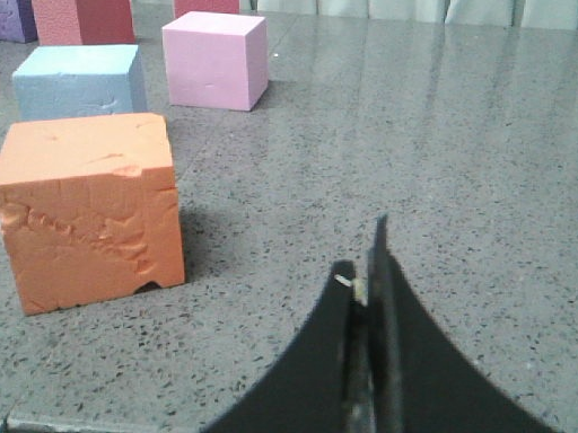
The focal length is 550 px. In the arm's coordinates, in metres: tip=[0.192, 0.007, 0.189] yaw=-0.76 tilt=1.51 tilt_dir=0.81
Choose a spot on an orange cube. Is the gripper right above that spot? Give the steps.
Orange cube: at (89, 208)
Where the gripper would land: below the picture
Gap right in the picture ≈ -0.107 m
Gap up in the picture ≈ 0.093 m
Picture right, in the arm's axes = (cos(yaw), sin(yaw)) = (cos(-0.76), sin(-0.76)) = (0.725, -0.689)
Picture up, in the arm's axes = (-sin(yaw), cos(yaw)) = (0.689, 0.725)
Move = gap right * picture right + gap up * picture up = -0.107 * (0.725, -0.689) + 0.093 * (0.689, 0.725) = (-0.013, 0.141) m
New position = tip + move = (0.192, 0.007) + (-0.013, 0.141) = (0.179, 0.148) m
Distance to move = sqrt((-0.013)^2 + 0.141^2) = 0.142 m
Lined up (within 0.02 m)? 0.142 >= 0.02, so no
